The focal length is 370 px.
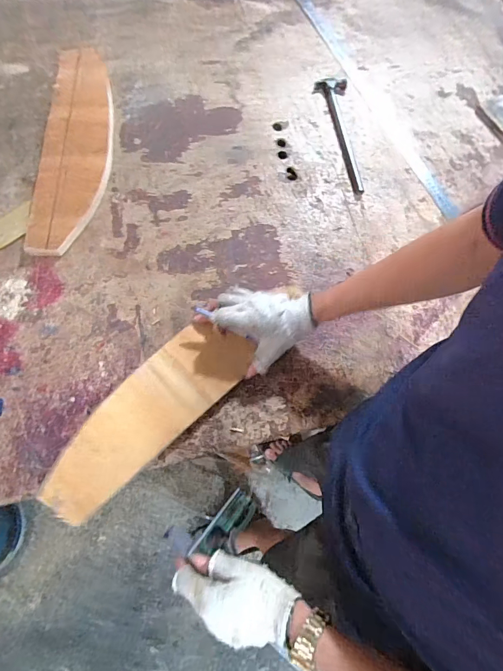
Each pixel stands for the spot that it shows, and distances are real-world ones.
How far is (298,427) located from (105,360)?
32.3cm

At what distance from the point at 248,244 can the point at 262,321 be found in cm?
19.9

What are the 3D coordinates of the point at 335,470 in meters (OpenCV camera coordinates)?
(0.109, 0.175, 0.479)

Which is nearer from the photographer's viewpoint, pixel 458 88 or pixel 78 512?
pixel 78 512

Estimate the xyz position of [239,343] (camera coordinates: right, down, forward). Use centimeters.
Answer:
(-1.9, 1.3, 58.6)

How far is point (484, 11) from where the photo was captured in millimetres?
886

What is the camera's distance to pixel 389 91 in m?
0.807

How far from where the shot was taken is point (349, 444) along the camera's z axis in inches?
17.90

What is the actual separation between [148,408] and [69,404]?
12.4cm

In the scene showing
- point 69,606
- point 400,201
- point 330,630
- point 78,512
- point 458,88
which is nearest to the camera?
point 330,630

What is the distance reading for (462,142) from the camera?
2.486 ft

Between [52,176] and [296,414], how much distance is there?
0.602 m

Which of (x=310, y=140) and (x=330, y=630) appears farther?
(x=310, y=140)

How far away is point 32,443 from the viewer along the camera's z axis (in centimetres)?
53.5

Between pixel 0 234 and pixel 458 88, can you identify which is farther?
pixel 458 88

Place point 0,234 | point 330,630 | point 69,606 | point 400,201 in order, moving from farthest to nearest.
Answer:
point 69,606 > point 400,201 > point 0,234 > point 330,630

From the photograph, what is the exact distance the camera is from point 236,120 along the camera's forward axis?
755 millimetres

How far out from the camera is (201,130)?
745 millimetres

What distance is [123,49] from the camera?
32.00 inches

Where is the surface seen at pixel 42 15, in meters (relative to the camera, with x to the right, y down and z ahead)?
(-0.464, -0.708, 0.814)

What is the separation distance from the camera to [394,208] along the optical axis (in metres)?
0.710

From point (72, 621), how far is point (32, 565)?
0.634 feet

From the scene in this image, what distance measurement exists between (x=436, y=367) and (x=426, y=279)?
0.507 ft
